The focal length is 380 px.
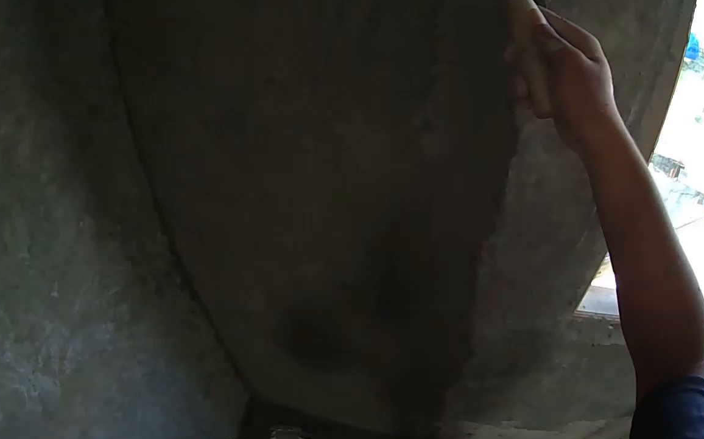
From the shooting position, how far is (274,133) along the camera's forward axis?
0.629 m

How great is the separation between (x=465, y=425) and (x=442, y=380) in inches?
13.64

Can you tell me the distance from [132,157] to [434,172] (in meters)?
0.630

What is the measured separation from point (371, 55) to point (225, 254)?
588mm

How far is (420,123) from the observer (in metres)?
0.540

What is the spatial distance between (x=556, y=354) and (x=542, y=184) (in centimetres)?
49.6

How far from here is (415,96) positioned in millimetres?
516

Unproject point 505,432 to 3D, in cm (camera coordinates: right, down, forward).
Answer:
(53.6, 76.8, 111.0)

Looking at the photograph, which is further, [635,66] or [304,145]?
[304,145]

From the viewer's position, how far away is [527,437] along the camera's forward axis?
111.6 cm

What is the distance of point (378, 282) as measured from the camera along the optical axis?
2.537 ft

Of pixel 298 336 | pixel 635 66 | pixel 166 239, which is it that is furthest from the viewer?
pixel 298 336

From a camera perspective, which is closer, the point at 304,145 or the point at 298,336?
the point at 304,145

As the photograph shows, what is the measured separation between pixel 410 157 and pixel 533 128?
0.648ft

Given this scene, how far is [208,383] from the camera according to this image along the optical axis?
1136 mm

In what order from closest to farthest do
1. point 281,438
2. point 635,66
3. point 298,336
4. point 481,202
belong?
point 635,66 → point 481,202 → point 298,336 → point 281,438

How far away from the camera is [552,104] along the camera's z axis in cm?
28.8

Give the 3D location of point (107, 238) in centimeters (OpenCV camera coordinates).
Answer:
(-52.9, 3.6, 68.3)

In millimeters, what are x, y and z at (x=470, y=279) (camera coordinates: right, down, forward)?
(230, 117, 703)

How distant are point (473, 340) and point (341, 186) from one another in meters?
0.477

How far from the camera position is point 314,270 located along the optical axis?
0.806 m

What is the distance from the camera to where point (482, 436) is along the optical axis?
3.891 feet

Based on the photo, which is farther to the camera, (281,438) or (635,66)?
(281,438)
